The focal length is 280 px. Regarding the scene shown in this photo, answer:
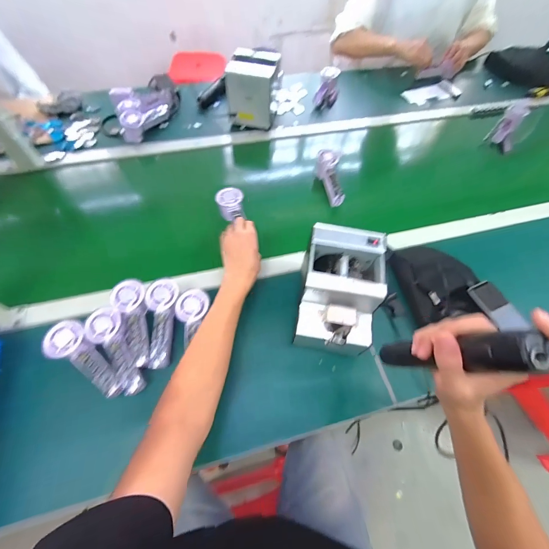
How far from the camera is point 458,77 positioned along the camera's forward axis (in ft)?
4.017

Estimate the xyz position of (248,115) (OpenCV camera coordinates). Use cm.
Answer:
(-7.7, -47.4, 82.7)

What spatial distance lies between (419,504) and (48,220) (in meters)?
1.591

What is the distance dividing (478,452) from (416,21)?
4.577 feet

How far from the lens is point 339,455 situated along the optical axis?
58.4 cm

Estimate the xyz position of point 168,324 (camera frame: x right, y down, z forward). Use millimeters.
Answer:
(-189, 89, 496)

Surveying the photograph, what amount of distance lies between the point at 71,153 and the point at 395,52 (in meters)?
1.135

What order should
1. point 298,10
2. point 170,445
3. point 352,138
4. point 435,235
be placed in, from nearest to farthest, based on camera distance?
point 170,445 → point 435,235 → point 298,10 → point 352,138

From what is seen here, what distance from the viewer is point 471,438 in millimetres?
302

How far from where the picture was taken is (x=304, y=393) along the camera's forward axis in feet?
1.775

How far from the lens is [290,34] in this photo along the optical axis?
1.849 metres

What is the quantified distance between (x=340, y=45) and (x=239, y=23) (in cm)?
154.4

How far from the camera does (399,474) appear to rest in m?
1.094

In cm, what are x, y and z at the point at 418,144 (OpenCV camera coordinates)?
(93.1, -84.0, 180.2)

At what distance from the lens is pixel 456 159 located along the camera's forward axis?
62.58 inches

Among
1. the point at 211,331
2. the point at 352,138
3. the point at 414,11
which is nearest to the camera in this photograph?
the point at 211,331

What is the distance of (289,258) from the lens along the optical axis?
24.34 inches

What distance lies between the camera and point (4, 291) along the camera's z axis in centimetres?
64.7

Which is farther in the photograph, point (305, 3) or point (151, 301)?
point (305, 3)

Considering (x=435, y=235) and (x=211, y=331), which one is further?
(x=435, y=235)

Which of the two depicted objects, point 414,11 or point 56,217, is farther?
point 414,11

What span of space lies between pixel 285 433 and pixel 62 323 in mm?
435

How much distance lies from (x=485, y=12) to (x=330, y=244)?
1.450 m
